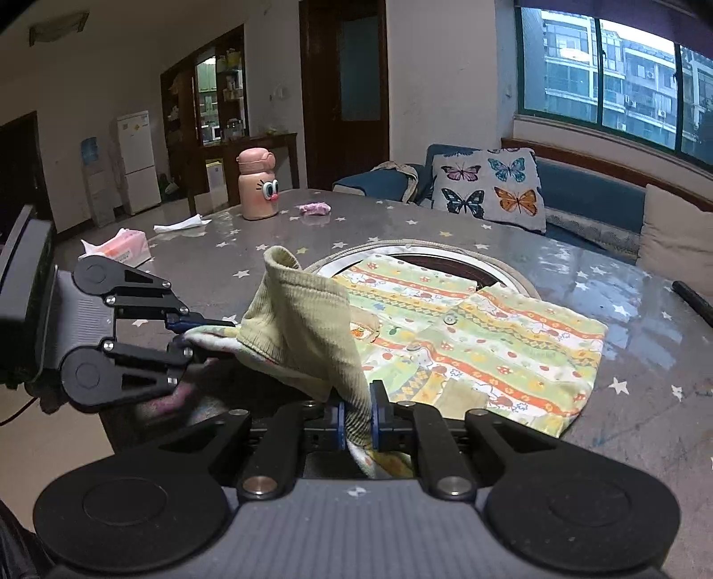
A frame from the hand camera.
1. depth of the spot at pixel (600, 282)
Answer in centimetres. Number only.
41.0
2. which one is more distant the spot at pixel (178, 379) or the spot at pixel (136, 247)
spot at pixel (136, 247)
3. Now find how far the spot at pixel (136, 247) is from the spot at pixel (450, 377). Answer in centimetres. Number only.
54.8
